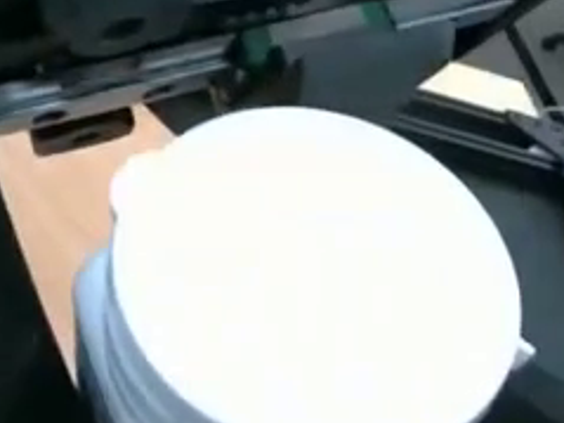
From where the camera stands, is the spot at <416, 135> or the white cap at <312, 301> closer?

the white cap at <312, 301>

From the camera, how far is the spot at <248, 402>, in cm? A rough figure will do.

7 centimeters

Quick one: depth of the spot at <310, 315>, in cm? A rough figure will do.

7 centimeters

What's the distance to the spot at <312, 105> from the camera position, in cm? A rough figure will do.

13 centimeters

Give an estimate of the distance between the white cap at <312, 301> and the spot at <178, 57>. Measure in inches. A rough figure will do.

3 inches

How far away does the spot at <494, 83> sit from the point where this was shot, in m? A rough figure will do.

0.83 meters

